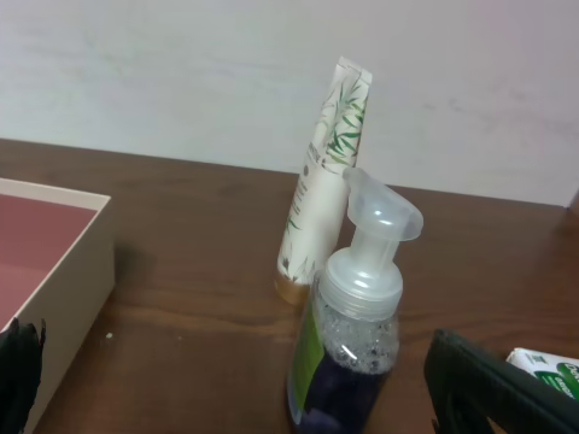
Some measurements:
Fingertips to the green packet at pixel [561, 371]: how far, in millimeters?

Close to 317mm.

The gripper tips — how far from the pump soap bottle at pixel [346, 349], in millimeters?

Close to 116mm.

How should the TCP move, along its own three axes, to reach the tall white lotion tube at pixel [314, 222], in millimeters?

Move the gripper 65mm right, 64mm down and 212mm forward.

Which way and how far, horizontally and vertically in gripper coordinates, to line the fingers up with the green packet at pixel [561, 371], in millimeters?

To line the gripper up with the green packet at pixel [561, 371] in its own frame, it should move 241mm right and 151mm down.

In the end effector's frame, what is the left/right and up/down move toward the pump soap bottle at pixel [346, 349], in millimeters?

The in-plane displacement from the gripper axis to the pump soap bottle at pixel [346, 349] amounts to 56mm right and 68mm down.

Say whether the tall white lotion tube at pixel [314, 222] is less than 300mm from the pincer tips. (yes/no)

yes

